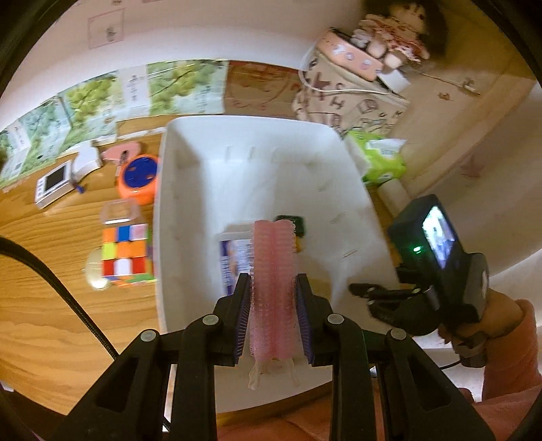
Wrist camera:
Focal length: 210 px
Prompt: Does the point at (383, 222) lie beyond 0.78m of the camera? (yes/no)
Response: No

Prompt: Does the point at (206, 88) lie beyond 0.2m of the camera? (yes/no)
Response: Yes

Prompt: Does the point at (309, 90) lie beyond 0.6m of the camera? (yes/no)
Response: No

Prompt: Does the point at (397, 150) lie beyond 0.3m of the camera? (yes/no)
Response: Yes

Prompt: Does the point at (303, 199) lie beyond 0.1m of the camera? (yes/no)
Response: Yes

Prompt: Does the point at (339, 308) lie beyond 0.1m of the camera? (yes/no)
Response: Yes

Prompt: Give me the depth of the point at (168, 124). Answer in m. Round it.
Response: Around 0.21m

